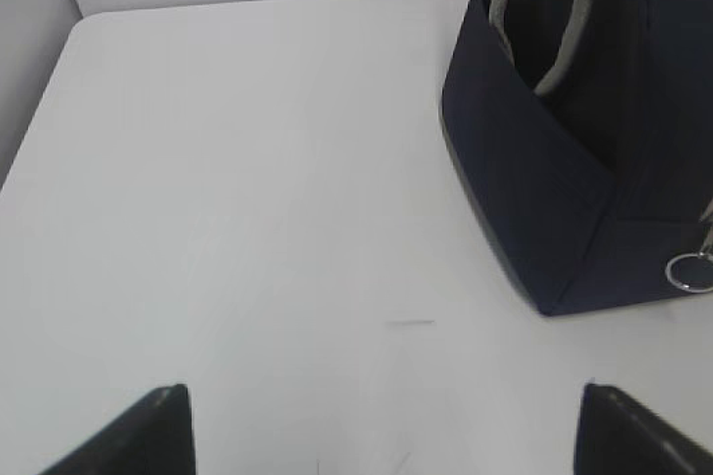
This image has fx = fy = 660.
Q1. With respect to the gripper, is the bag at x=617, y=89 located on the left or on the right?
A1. Looks like right.

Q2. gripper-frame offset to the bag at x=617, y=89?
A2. It's 11.8 cm to the right, 3.5 cm up and 22.0 cm forward.

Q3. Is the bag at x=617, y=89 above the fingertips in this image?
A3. Yes.

